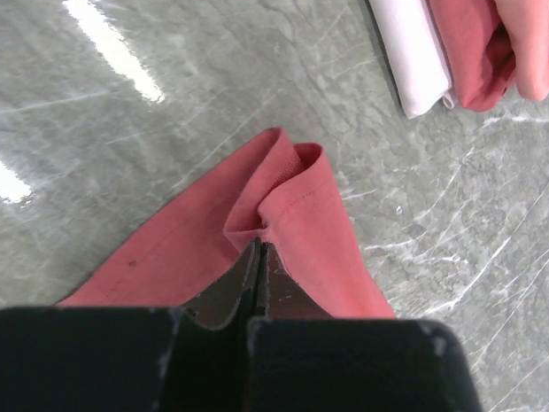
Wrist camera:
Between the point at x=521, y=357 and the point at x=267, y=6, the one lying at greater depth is the point at x=521, y=357.
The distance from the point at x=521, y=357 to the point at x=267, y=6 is 53 cm.
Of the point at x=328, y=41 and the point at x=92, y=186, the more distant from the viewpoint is the point at x=328, y=41.
